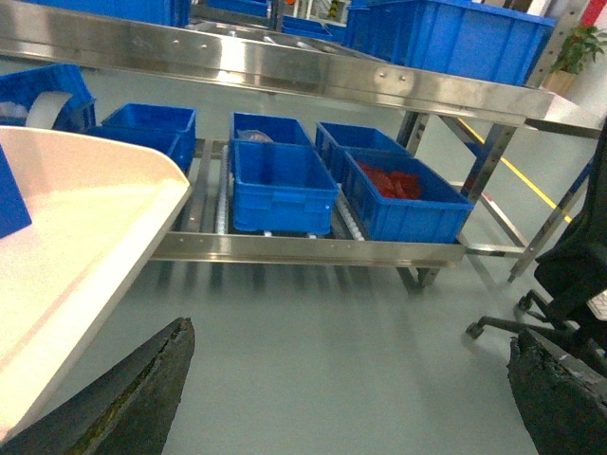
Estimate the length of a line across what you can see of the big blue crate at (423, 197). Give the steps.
Actual span ≈ 49.3 cm
Opposite edges: (345, 193), (468, 200)
Apparent span = √((468 − 345)² + (200 − 193)²) = 123 px
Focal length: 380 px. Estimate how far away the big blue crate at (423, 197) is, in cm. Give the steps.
Depth = focal length × actual span ÷ apparent span = 380 × 49.3 ÷ 123 = 152.3 cm
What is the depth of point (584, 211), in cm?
117.1
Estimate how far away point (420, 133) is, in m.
1.932
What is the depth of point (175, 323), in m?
0.094
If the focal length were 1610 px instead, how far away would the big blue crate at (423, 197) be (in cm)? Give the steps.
Depth = focal length × actual span ÷ apparent span = 1610 × 49.3 ÷ 123 = 645.3 cm
